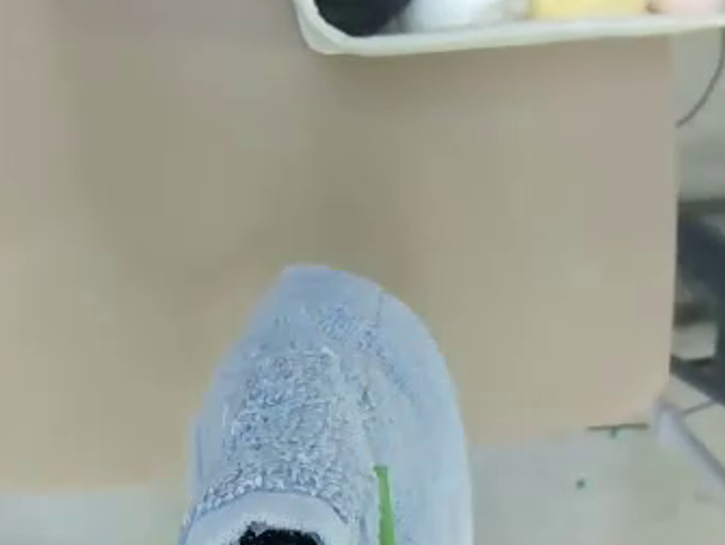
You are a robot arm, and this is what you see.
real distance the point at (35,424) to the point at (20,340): 2.8 in.
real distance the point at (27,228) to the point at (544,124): 14.6 in.
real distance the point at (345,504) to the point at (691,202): 64.0 in.
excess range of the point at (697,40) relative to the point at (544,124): 35.9 in.
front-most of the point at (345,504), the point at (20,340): The point at (345,504).
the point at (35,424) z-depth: 22.3 in.
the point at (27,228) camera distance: 20.5 in.
